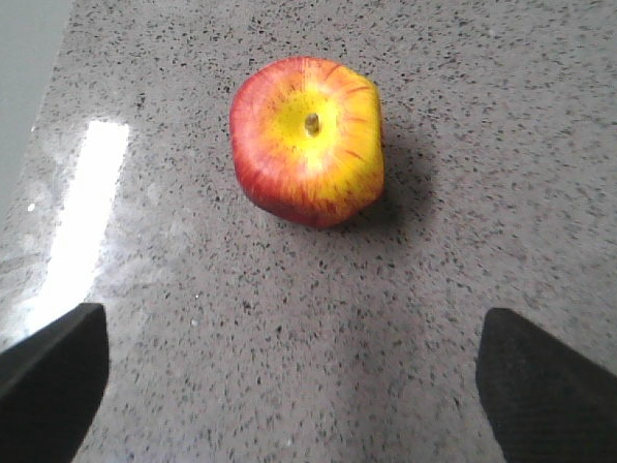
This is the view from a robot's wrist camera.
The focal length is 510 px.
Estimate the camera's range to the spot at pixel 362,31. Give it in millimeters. 284 millimeters.
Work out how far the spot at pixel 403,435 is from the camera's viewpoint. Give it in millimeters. 241 millimeters.
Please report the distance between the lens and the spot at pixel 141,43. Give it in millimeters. 285 millimeters.
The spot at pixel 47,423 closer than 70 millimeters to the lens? No.
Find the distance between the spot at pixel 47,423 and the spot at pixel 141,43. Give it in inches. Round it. 10 inches.
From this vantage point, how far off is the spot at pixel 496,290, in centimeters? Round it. 25 centimeters.
